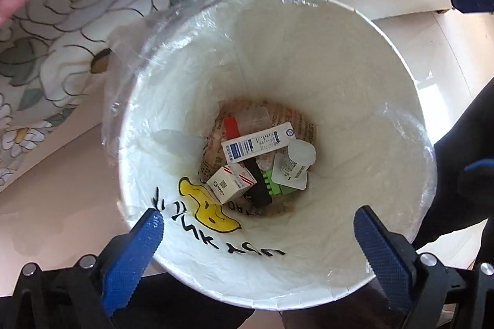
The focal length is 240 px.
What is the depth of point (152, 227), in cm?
9.9
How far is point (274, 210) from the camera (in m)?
0.395
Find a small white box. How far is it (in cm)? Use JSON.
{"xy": [232, 180], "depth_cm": 35.7}
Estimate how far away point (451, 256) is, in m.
0.508
